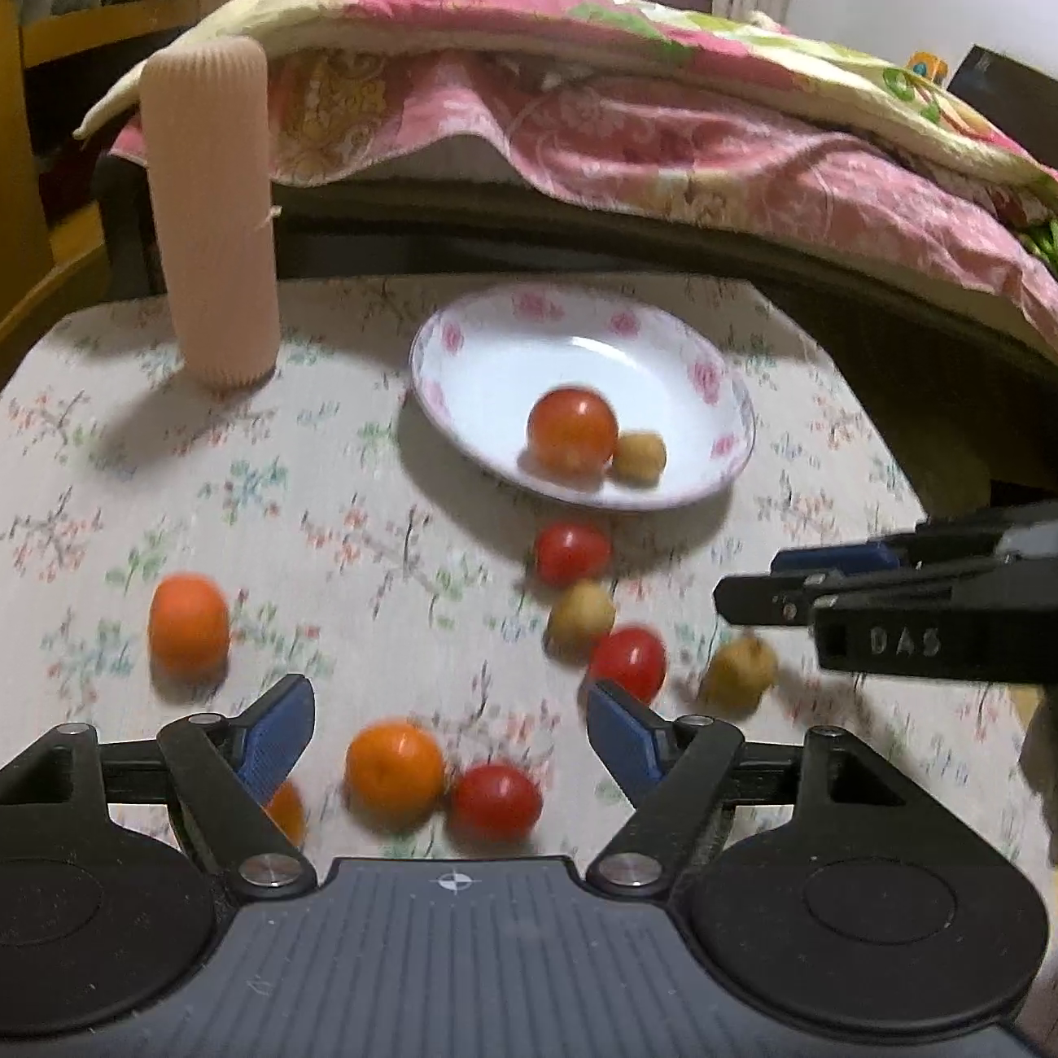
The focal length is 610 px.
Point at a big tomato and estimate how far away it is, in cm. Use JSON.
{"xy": [572, 430], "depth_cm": 26.0}
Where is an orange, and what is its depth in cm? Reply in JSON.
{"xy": [395, 771], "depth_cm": 17.9}
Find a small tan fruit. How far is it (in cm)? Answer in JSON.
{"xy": [637, 458], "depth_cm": 27.5}
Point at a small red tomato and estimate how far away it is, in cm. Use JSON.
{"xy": [495, 802], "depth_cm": 17.7}
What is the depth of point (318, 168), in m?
0.290
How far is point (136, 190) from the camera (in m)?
0.273
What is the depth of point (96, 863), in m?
0.053
